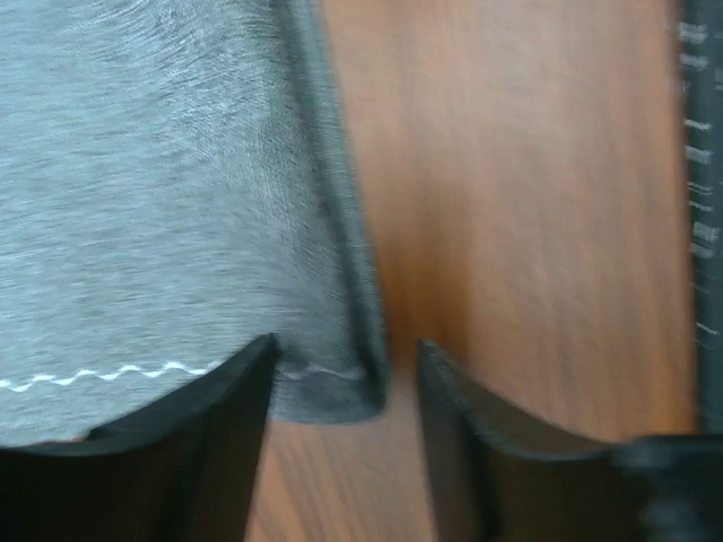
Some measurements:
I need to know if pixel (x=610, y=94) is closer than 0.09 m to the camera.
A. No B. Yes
A
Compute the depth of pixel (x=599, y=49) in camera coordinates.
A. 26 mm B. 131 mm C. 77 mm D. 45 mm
B
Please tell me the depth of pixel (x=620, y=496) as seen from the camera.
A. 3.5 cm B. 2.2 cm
A
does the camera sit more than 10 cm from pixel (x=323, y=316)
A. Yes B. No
A
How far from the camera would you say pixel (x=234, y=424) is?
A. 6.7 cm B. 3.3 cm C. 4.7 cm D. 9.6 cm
D
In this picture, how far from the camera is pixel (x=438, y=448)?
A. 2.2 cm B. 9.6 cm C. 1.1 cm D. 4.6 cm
B
